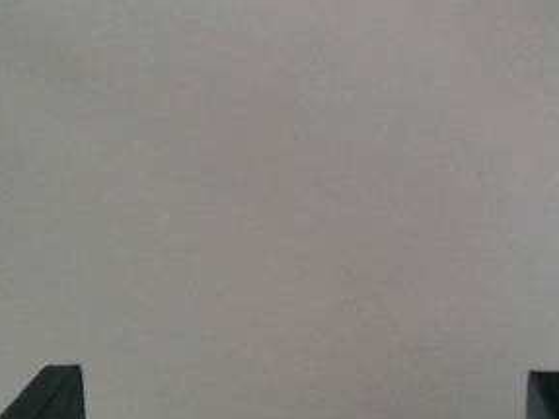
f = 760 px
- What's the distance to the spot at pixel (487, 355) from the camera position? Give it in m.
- 0.578 metres
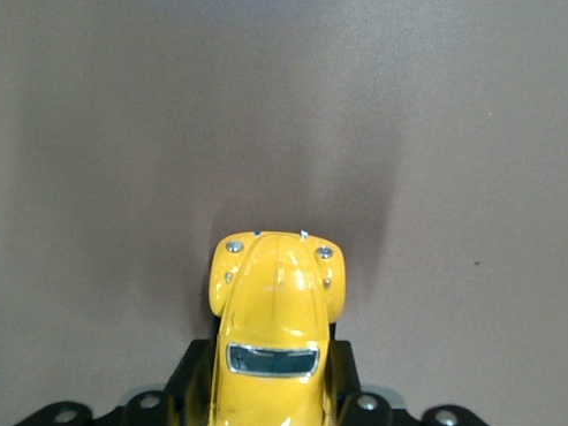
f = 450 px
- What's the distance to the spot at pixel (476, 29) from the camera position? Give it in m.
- 0.163 metres
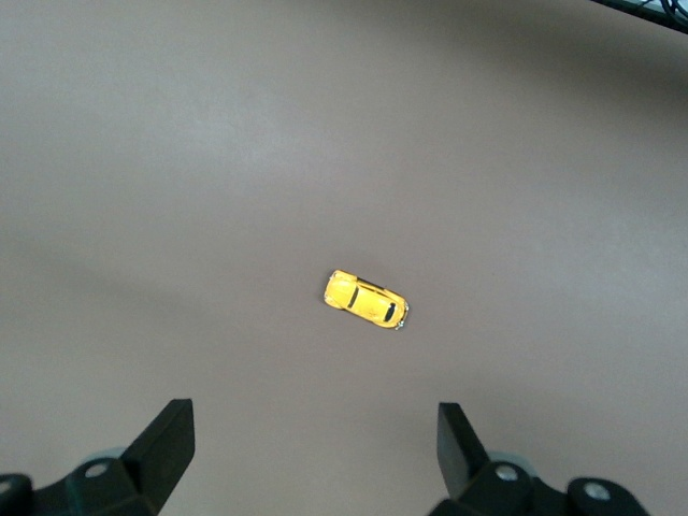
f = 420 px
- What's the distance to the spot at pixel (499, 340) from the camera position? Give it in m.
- 0.552 metres
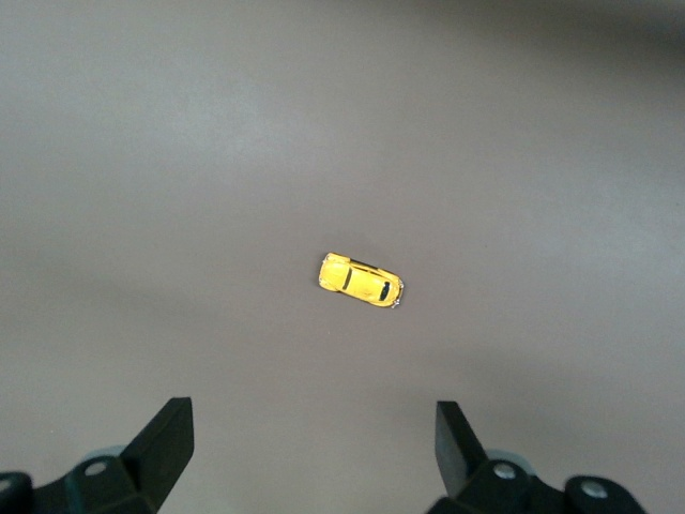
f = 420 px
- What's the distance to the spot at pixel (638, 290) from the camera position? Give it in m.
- 0.537 metres
